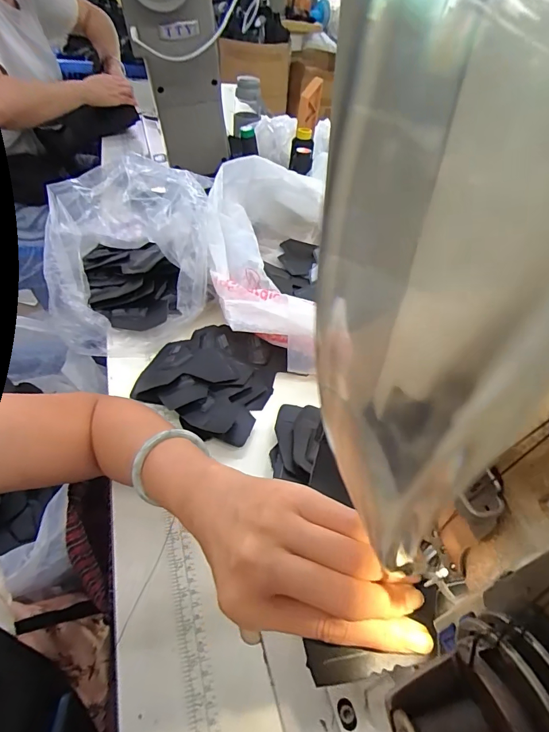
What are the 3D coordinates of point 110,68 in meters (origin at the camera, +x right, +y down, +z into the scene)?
(-0.469, -0.851, 1.155)

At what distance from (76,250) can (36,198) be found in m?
0.778

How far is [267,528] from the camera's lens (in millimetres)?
184

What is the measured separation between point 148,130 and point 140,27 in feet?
1.644

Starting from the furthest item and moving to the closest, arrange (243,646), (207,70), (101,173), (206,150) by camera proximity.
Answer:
1. (206,150)
2. (207,70)
3. (101,173)
4. (243,646)

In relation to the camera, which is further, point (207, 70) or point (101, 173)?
point (207, 70)

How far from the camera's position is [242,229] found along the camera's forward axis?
23.89 inches

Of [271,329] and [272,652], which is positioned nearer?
[272,652]

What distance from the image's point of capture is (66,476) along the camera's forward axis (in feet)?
1.180

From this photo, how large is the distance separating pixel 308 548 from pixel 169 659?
0.234m

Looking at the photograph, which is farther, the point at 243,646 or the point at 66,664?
the point at 66,664

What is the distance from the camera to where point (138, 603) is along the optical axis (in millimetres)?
347

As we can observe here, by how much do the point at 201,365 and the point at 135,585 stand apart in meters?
0.251

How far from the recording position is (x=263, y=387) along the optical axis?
1.736 feet

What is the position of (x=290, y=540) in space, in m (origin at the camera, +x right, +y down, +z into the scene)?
(0.007, 0.077, 0.179)

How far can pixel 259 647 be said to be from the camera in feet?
1.100

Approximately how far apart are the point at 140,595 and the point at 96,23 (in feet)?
4.872

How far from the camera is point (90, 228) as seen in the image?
590mm

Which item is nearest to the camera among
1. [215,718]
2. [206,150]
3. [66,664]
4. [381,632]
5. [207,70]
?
[381,632]

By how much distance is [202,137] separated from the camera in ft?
2.994

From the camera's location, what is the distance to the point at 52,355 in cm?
76.2

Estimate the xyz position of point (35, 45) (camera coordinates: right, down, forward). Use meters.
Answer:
(-0.590, -0.790, 0.995)

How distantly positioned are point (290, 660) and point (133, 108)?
126.7 centimetres
